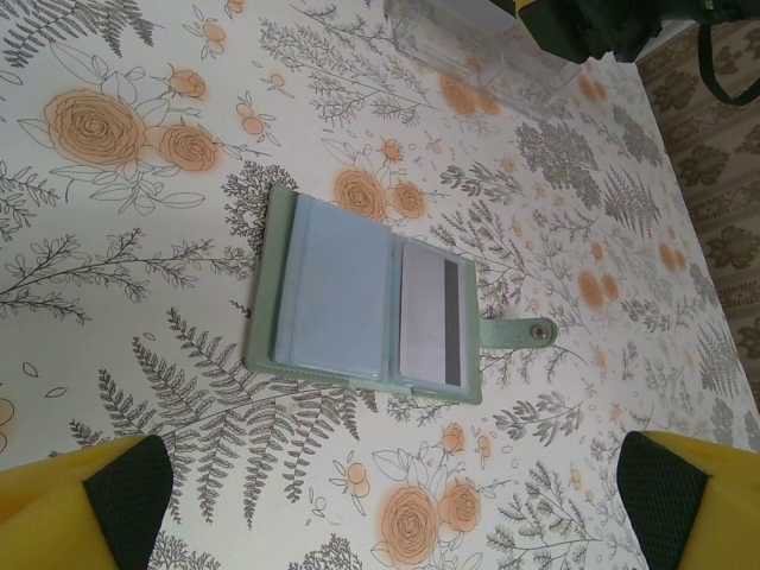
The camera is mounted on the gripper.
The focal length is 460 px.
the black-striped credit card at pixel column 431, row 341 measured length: 8.7cm
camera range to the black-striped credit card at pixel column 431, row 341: 28.6cm
